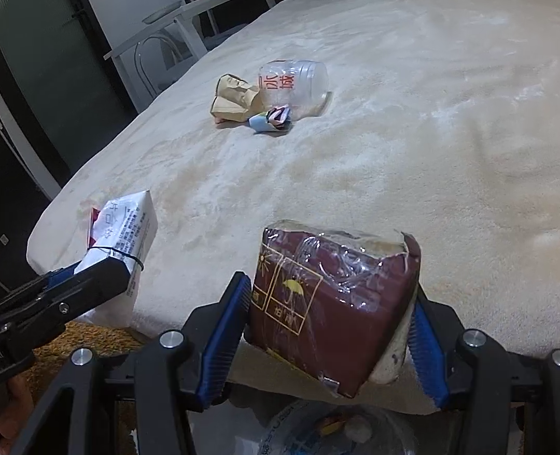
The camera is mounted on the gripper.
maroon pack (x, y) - (329, 297)
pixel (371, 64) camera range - 412 millimetres
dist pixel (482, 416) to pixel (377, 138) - 276 millimetres
